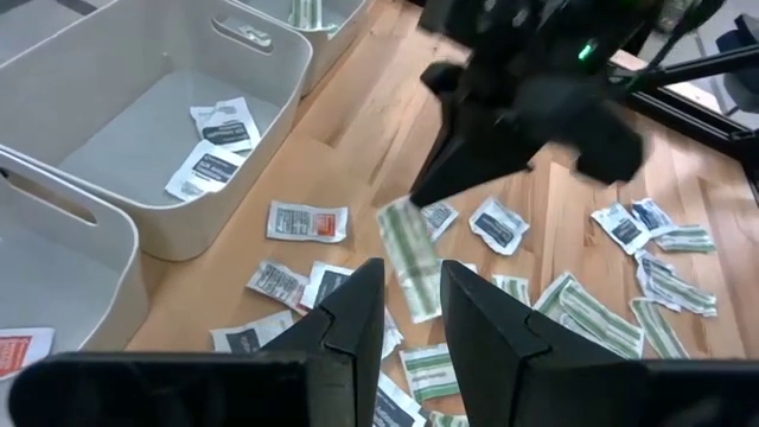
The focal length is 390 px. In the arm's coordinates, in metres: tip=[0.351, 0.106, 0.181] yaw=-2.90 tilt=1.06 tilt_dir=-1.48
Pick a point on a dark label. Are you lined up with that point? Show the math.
Dark label: at (496, 230)
Where the gripper would land if lowered vertically: (324, 418)
Error right in the picture ≈ 0.144 m
Error up in the picture ≈ 0.167 m
Picture right, in the arm's axes = (cos(yaw), sin(yaw)) = (cos(-2.90), sin(-2.90)) = (-0.971, -0.239)
Picture up, in the arm's axes = (-sin(yaw), cos(yaw)) = (0.239, -0.971)
Move = error right × picture right + error up × picture up = 0.144 × (-0.971, -0.239) + 0.167 × (0.239, -0.971) = (-0.100, -0.197) m
Goal = tip + move = (0.351, 0.106) + (-0.100, -0.197) = (0.251, -0.091) m
Length of the move = √((-0.100)² + (-0.197)²) = 0.221 m
Lined up (within 0.02 m)? 0.221 ≥ 0.02, so no
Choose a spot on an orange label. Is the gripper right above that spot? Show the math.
Orange label: at (325, 218)
Where the gripper would land if lowered vertically: (324, 418)
Error right in the picture ≈ -0.015 m
Error up in the picture ≈ 0.148 m
Picture right, in the arm's axes = (cos(yaw), sin(yaw)) = (cos(-2.90), sin(-2.90)) = (-0.971, -0.239)
Picture up, in the arm's axes = (-sin(yaw), cos(yaw)) = (0.239, -0.971)
Move = error right × picture right + error up × picture up = -0.015 × (-0.971, -0.239) + 0.148 × (0.239, -0.971) = (0.050, -0.140) m
Goal = tip + move = (0.351, 0.106) + (0.050, -0.140) = (0.401, -0.034) m
Length of the move = √(0.050² + (-0.140)²) = 0.149 m
Lined up (within 0.02 m)? 0.149 ≥ 0.02, so no
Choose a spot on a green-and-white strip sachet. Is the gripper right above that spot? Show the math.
Green-and-white strip sachet: at (428, 365)
Where the gripper would land if lowered vertically: (324, 418)
Error right in the picture ≈ 0.071 m
Error up in the picture ≈ 0.038 m
Picture right, in the arm's axes = (cos(yaw), sin(yaw)) = (cos(-2.90), sin(-2.90)) = (-0.971, -0.239)
Picture up, in the arm's axes = (-sin(yaw), cos(yaw)) = (0.239, -0.971)
Move = error right × picture right + error up × picture up = 0.071 × (-0.971, -0.239) + 0.038 × (0.239, -0.971) = (-0.060, -0.054) m
Goal = tip + move = (0.351, 0.106) + (-0.060, -0.054) = (0.291, 0.052) m
Length of the move = √((-0.060)² + (-0.054)²) = 0.081 m
Lined up (within 0.02 m)? 0.081 ≥ 0.02, so no
